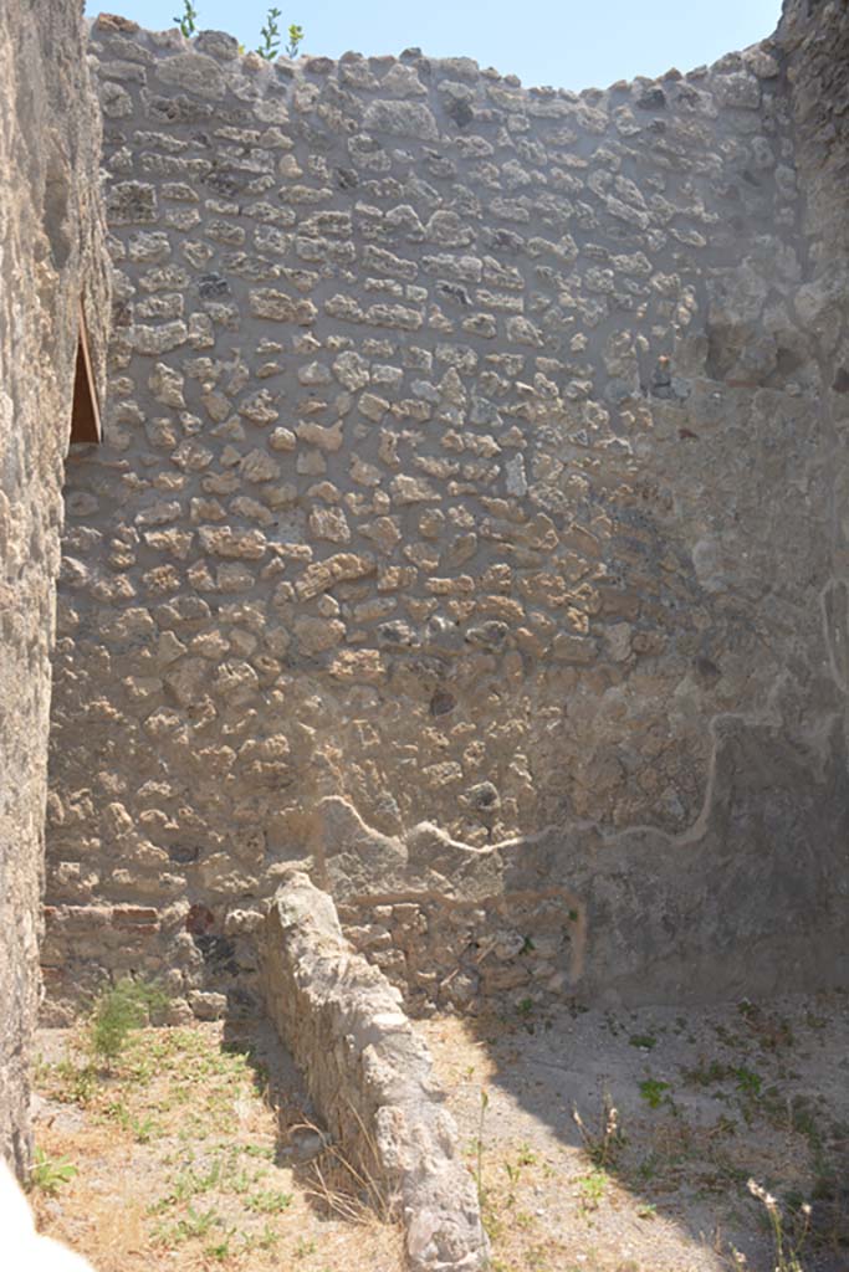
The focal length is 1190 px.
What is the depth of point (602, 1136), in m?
3.92
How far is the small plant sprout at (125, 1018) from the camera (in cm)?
444.1
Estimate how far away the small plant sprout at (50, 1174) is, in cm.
322.7
